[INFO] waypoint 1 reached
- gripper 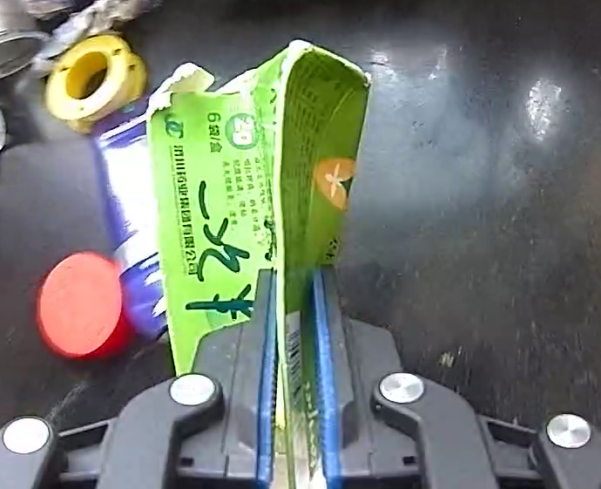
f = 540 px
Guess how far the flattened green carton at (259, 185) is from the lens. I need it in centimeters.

12.4 cm

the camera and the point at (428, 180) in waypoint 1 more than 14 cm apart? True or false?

true

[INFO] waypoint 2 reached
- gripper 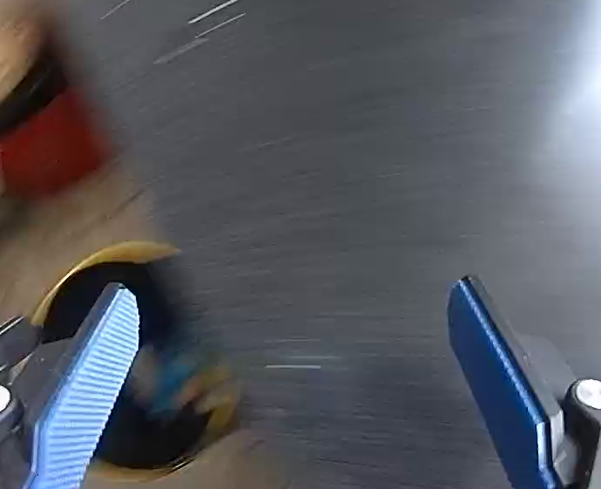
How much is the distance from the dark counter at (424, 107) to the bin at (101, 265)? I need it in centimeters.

43.2 cm

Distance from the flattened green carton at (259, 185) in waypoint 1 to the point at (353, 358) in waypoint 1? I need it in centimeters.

5.0 cm

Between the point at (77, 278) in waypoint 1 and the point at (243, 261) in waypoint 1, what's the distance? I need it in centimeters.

15.0 cm

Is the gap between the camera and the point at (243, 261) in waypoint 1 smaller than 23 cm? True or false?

true

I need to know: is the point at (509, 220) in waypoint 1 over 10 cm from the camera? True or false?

true

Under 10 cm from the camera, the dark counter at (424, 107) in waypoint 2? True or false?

false

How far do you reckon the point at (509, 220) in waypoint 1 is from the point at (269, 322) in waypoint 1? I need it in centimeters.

15.1 cm

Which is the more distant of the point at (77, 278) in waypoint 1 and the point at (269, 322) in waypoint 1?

the point at (77, 278) in waypoint 1

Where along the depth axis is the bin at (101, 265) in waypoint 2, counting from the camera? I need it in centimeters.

56.6 cm

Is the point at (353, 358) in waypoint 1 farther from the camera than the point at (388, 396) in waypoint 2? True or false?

false

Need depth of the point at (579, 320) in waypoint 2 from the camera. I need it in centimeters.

21.0 cm

